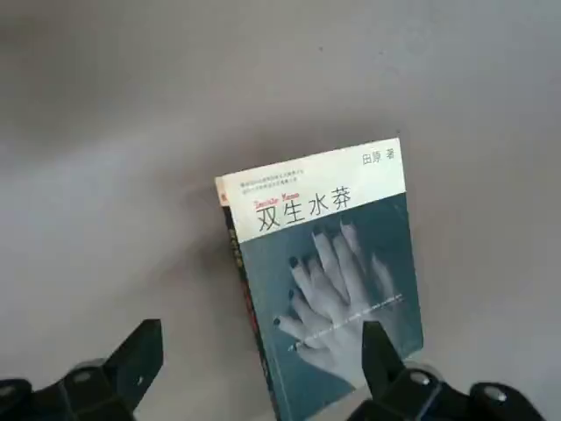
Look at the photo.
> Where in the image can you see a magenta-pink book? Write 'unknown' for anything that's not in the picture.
unknown
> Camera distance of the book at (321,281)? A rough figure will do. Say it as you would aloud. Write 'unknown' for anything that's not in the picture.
twenty-eight centimetres
